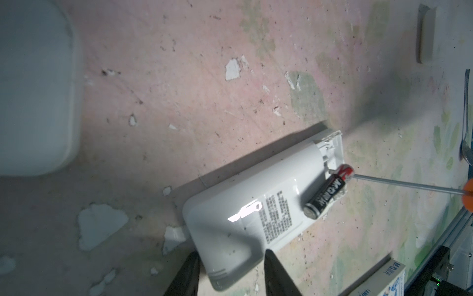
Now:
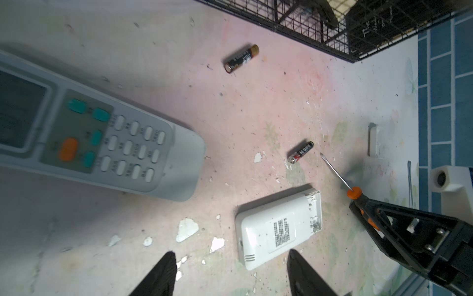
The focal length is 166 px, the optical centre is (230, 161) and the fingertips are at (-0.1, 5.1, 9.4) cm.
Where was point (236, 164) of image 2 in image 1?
[186, 84]
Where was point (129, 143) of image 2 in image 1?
out of view
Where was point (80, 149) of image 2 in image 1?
out of view
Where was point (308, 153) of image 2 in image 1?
[327, 59]
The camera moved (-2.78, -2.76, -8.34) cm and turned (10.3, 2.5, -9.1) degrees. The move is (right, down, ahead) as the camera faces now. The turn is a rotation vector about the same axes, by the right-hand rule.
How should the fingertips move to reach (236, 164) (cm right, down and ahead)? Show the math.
In image 1: (186, 84)
Lens distortion: small
With the camera's turn undone = (186, 84) rotated by (-10.3, -2.5, 9.1) degrees = (191, 111)
Parallax in y = 111 − 164 = -53 px
Pixels from centre = 111 − 161 = -50 px
Depth = (focal length × move down − pixels from centre × move ahead) / parallax = (166 × (-2.76) − (-50) × (-8.34)) / (-53) = (-458.16 − 417) / (-53) = -875.16 / (-53) = 16.5 cm
Right of the camera = (x − centre x) × depth / focal length = (236 − 230) × 16.5 / 166 = 0.6 cm
Down from the camera = (y − centre y) × depth / focal length = (164 − 161) × 16.5 / 166 = 0.3 cm
From the fingertips = (right, down, depth) − fingertips = (0.6, 0.3, 16.5) − (-0.1, 5.1, 9.4) = (0.7, -4.8, 7.1) cm
Is that point where the fingertips would close? no
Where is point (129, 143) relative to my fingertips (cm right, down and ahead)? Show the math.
In image 1: out of view, so can't triangulate
Depth by eye ≈ 11.7 cm
Right of the camera = (x − centre x) × depth / focal length = (129 − 230) × 11.7 / 166 = -7.1 cm
Down from the camera = (y − centre y) × depth / focal length = (143 − 161) × 11.7 / 166 = -1.3 cm
From the fingertips = (right, down, depth) − fingertips = (-7.1, -1.3, 11.7) − (-0.1, 5.1, 9.4) = (-7.0, -6.4, 2.3) cm
Is that point where the fingertips would close? no
